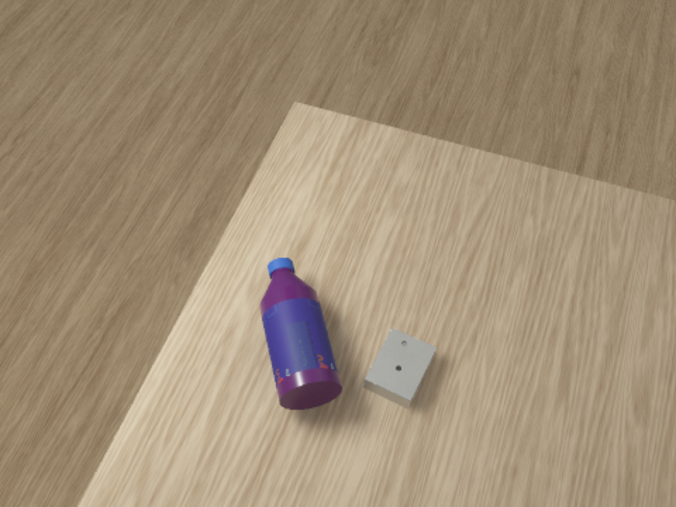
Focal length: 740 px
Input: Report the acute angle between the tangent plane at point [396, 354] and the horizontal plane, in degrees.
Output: 1 deg
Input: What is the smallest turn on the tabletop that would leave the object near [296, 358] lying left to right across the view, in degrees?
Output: 76 deg
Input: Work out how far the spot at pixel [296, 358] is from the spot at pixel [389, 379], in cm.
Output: 11 centimetres
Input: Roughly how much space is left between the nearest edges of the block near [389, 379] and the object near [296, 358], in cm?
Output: 3 centimetres
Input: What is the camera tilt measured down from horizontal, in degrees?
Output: 56 deg
